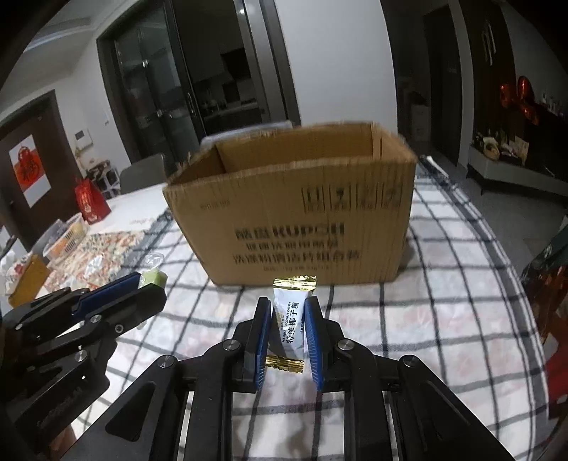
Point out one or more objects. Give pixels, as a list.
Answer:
- red gift bag (91, 206)
- basket (67, 238)

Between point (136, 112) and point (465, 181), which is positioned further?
point (465, 181)

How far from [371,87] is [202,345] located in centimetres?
136.4

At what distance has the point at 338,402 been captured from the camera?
0.498 ft

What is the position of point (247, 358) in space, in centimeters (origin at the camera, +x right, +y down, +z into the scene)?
(-1.5, 4.4, 7.5)

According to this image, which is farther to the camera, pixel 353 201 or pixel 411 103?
pixel 411 103

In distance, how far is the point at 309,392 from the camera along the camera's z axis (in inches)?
6.50

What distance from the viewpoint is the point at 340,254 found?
0.690 ft

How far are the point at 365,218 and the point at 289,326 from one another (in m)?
0.112

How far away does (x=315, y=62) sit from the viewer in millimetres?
901

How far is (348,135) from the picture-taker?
25.7cm

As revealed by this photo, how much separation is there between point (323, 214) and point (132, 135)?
2.146 meters

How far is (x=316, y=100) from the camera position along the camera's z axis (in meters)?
1.067

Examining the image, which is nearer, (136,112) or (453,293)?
(453,293)

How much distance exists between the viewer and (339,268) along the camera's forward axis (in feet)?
0.738

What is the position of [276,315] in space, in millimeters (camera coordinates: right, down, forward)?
(-6, 40, 119)

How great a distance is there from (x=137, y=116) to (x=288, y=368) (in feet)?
7.083

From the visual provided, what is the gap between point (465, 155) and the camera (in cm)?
167.6
